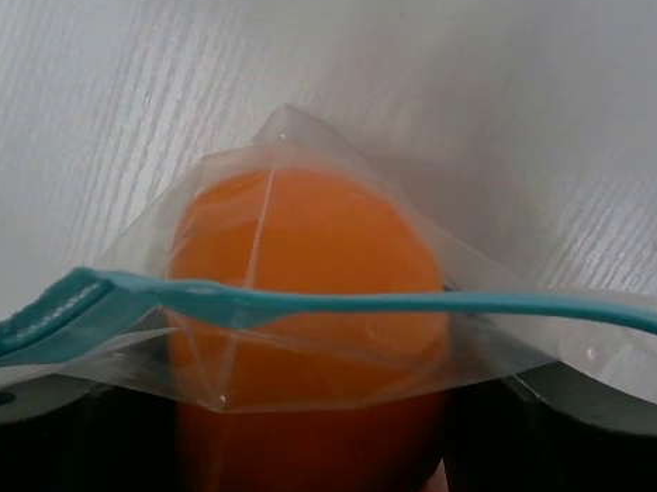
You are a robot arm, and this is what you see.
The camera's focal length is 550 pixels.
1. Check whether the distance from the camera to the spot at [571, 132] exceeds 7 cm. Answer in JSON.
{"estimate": true}
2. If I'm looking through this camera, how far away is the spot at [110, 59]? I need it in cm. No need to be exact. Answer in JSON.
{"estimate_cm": 16}
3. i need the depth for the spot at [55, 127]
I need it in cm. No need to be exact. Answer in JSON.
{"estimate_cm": 17}
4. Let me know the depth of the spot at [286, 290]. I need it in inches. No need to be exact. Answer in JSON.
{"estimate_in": 4}
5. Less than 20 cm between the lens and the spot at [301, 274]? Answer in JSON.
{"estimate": true}
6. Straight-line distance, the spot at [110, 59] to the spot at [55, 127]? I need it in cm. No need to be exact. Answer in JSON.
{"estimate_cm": 3}
